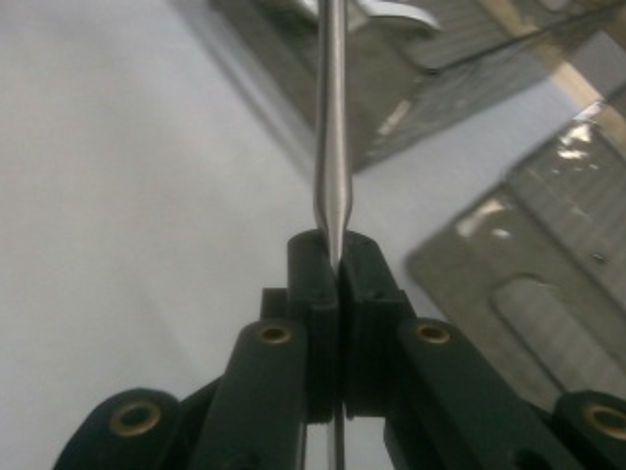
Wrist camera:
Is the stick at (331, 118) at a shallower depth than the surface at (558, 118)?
Yes.

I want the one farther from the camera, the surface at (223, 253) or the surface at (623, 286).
The surface at (623, 286).

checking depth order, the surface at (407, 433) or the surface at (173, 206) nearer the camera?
The surface at (407, 433).

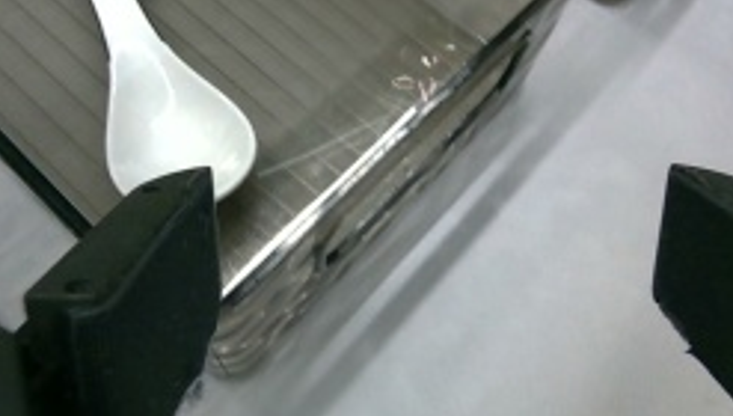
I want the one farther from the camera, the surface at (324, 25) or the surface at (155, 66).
The surface at (324, 25).

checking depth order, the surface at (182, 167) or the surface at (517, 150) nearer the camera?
The surface at (182, 167).

